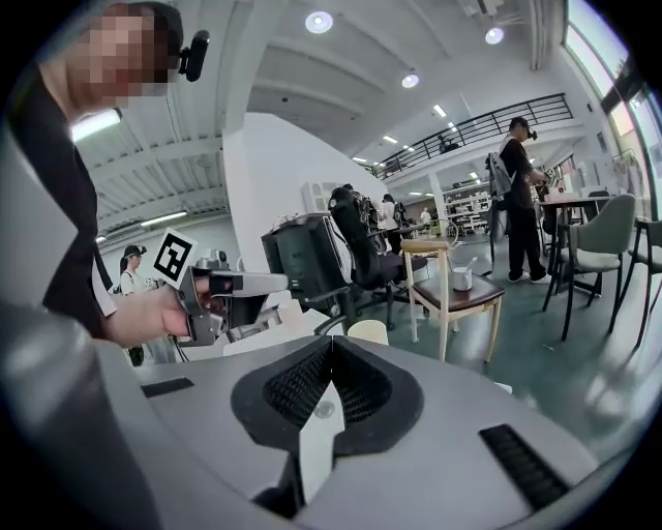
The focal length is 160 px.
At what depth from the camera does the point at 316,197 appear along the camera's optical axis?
8.814 ft

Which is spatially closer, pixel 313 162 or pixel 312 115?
pixel 313 162

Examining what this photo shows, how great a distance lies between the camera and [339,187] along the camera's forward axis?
3.607 ft

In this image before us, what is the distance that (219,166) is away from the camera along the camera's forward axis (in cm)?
223.0

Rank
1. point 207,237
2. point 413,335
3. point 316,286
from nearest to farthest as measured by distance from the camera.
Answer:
point 413,335 < point 316,286 < point 207,237

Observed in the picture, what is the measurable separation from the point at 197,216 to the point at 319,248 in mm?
4378

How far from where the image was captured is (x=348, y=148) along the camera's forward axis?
6055 mm

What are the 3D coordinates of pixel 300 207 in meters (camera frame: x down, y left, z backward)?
(-0.932, 0.585, -2.745)

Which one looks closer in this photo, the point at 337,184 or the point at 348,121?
the point at 337,184

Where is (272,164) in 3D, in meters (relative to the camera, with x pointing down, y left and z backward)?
(-1.676, 1.064, -2.430)

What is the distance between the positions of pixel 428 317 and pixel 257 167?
3.10 m

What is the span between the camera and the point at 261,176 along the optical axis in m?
2.31

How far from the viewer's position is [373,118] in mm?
4852

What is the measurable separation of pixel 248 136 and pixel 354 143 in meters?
5.21

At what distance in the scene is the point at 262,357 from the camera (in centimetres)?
6.9

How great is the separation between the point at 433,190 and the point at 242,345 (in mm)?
6036

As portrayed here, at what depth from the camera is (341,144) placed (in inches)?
235.05

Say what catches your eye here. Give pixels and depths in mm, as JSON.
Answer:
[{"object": "cup", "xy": [367, 331], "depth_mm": 328}]
